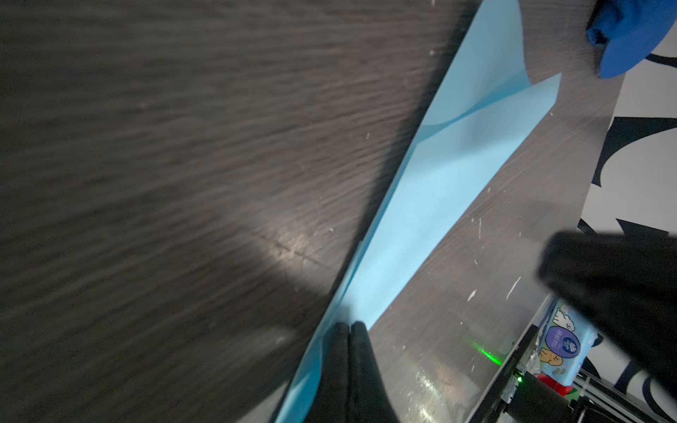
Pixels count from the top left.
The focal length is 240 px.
Query: Looking at this frame, how far are the fingertips from the paper plane at (x=439, y=183)?
[A] 7.1 centimetres
[B] 60.3 centimetres
[C] 29.6 centimetres
[D] 14.6 centimetres
Result: A
